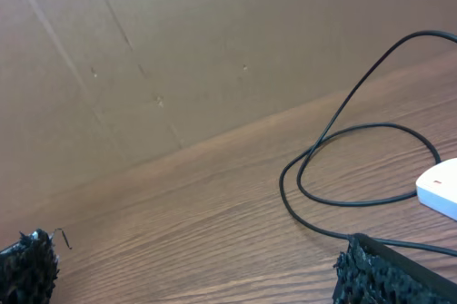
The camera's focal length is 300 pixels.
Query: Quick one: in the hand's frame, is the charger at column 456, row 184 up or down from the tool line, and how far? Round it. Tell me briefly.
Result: It's 3 in down in the gripper's frame.
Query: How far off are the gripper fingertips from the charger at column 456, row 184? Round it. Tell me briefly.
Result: Something like 11 in.
